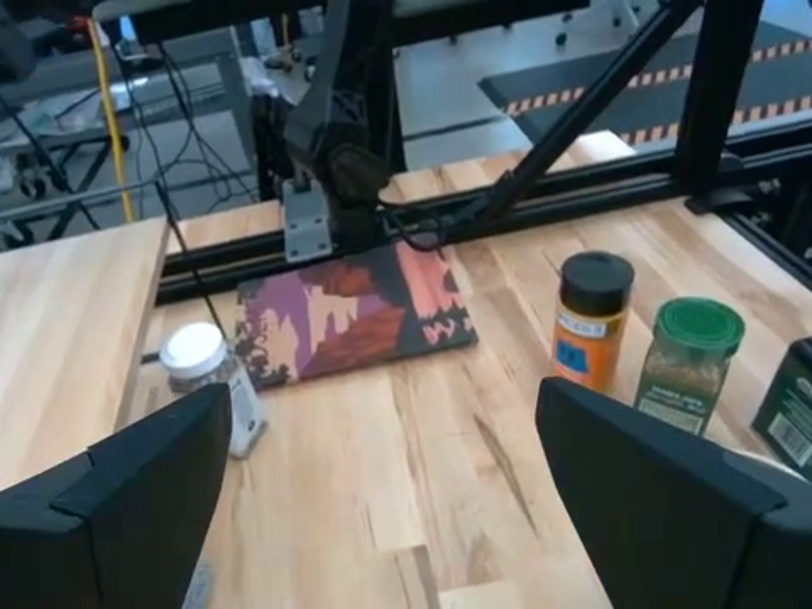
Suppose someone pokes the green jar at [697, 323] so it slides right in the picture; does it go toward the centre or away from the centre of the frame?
away from the centre
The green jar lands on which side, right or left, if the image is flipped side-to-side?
left
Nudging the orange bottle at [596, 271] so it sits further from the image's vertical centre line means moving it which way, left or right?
right
